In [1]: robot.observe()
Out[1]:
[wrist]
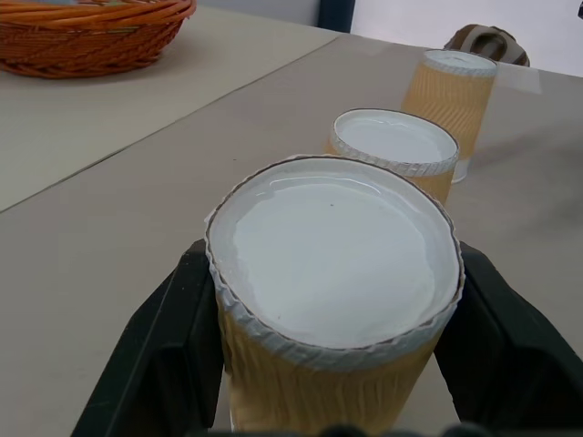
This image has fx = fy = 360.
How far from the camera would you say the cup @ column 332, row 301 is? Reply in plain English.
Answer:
2.6 inches or so.
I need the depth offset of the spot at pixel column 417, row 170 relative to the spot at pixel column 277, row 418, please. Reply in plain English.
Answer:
2.7 inches farther.
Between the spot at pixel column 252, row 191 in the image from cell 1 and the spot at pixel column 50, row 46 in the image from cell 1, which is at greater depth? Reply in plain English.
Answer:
Probably the spot at pixel column 50, row 46 in the image from cell 1.
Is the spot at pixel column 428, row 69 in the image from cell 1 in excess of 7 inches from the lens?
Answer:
Yes.
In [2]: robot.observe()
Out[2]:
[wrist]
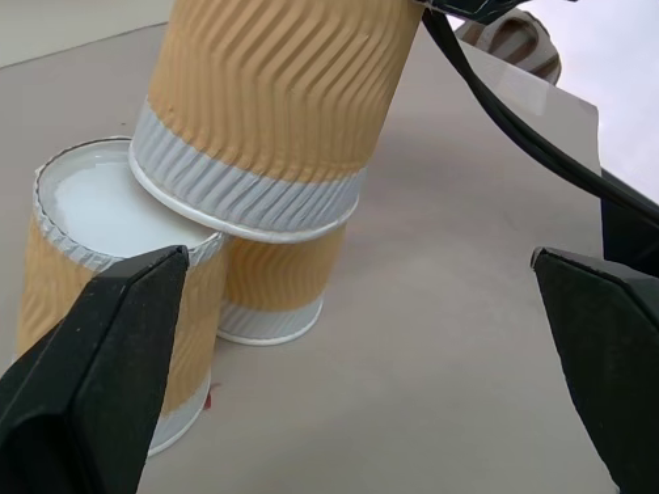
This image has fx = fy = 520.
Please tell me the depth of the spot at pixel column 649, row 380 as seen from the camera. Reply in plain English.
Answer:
2.8 inches from the camera.
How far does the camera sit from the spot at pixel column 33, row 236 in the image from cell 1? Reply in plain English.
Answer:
Around 7.6 inches.
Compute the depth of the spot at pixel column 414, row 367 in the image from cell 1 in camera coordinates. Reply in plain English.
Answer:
I'd estimate 2.7 inches.
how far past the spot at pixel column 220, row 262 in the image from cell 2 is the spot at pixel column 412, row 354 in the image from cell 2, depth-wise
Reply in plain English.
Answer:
About 3.5 inches further away.
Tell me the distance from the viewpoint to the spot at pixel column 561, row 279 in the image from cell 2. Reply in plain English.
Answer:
Maybe 3.6 inches.
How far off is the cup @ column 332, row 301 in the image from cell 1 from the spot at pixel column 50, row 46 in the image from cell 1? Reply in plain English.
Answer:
About 15.3 inches apart.
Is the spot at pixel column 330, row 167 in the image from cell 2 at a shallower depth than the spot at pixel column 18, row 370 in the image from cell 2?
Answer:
No.
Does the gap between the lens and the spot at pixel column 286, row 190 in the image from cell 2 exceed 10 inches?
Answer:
No.
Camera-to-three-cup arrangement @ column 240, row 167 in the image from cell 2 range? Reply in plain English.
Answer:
That's 5.4 inches.
